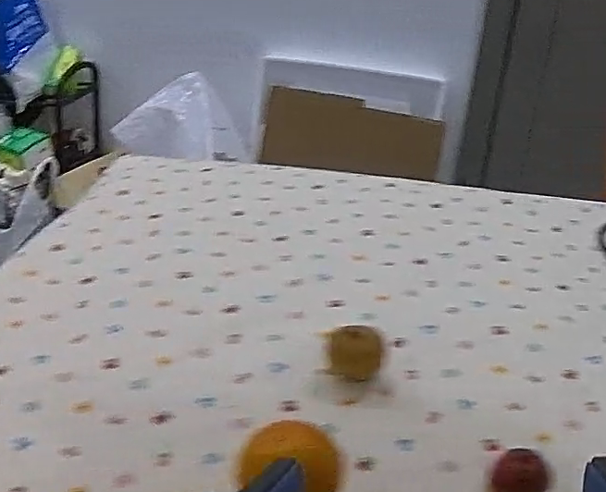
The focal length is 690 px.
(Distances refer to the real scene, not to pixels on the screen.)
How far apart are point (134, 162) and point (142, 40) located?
1353 millimetres

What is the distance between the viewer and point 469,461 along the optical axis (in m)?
0.27

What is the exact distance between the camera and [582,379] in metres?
0.32

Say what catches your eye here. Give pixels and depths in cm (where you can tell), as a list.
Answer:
- big orange [315,450]
- red fruit [520,479]: 24.3 cm

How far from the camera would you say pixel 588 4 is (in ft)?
4.91

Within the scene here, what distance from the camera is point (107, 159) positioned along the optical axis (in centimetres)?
177.2

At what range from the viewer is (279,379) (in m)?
0.32

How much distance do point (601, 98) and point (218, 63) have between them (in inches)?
38.85

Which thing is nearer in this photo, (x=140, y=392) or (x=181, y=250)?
(x=140, y=392)

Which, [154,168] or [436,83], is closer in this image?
[154,168]

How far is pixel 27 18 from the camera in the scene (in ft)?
5.52

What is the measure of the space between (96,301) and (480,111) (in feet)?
4.78

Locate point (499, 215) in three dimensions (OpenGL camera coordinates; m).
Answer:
(0.142, 0.024, -0.489)

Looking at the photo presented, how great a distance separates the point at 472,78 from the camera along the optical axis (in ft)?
5.37

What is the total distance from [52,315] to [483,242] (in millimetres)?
277

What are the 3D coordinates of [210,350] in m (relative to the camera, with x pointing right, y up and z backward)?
(-0.046, -0.050, -0.333)

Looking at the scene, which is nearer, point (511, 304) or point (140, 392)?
point (140, 392)

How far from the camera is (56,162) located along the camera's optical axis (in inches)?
64.35
